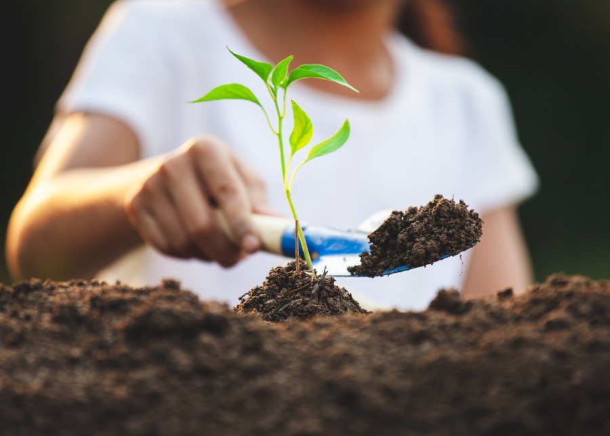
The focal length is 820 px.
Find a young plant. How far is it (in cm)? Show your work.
Location: (299, 116)
Edge pixels: (269, 64), (314, 273)
Apparent size = √((314 − 269)² + (273 − 64)²) = 214 px
True size ≈ 14.9 cm
Depth = focal length × true size ÷ apparent size = 820 × 14.9 ÷ 214 = 57.1 cm
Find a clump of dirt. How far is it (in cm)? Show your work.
Location: (419, 236)
Edge pixels: (348, 268), (478, 215)
Apparent size = √((478 − 348)² + (268 − 215)²) = 140 px
True size ≈ 10.3 cm
Depth = focal length × true size ÷ apparent size = 820 × 10.3 ÷ 140 = 60.3 cm
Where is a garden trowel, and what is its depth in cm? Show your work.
Location: (320, 242)
Edge pixels: (225, 230), (446, 256)
Apparent size = √((446 − 225)² + (256 − 230)²) = 223 px
True size ≈ 18.5 cm
Depth = focal length × true size ÷ apparent size = 820 × 18.5 ÷ 223 = 68.0 cm
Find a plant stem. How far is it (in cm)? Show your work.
Location: (286, 183)
Edge pixels: (270, 89), (313, 276)
Apparent size = √((313 − 270)² + (276 − 89)²) = 192 px
True size ≈ 14.2 cm
Depth = focal length × true size ÷ apparent size = 820 × 14.2 ÷ 192 = 60.6 cm
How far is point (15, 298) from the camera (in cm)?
55.2
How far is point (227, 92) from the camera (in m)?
0.557
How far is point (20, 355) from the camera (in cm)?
47.9
